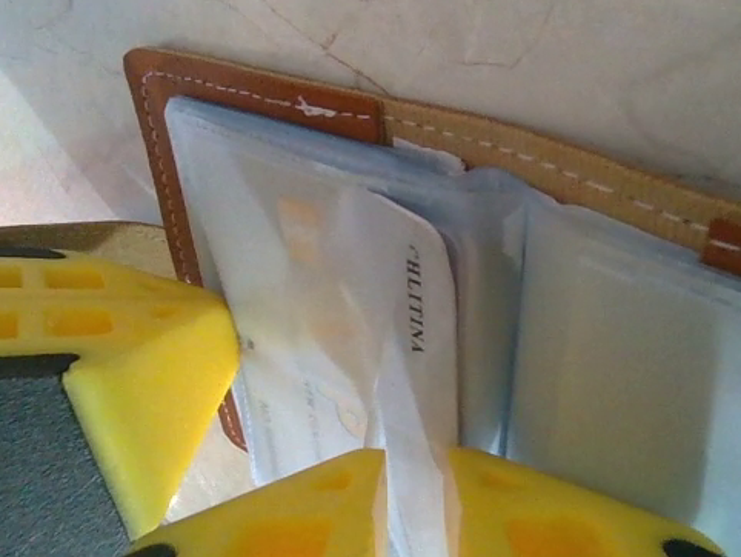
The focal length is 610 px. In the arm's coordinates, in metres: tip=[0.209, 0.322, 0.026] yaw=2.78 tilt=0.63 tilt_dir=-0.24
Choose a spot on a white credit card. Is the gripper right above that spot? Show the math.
White credit card: pixel (369, 330)
Going straight down, the gripper lands at: (420, 472)
Offset right in the picture ≈ -0.009 m
Offset up in the picture ≈ 0.023 m
Picture right, in the arm's axes = (cos(yaw), sin(yaw)) = (cos(2.78), sin(2.78)) = (-0.935, 0.354)
Picture up, in the arm's axes = (-sin(yaw), cos(yaw)) = (-0.354, -0.935)
Move = offset right × picture right + offset up × picture up = -0.009 × (-0.935, 0.354) + 0.023 × (-0.354, -0.935) = (0.000, -0.025) m
Goal = tip + move = (0.209, 0.322) + (0.000, -0.025) = (0.209, 0.297) m
Length of the move = √(0.000² + (-0.025)²) = 0.025 m
Lined up (within 0.02 m)? 0.025 ≥ 0.02, so no
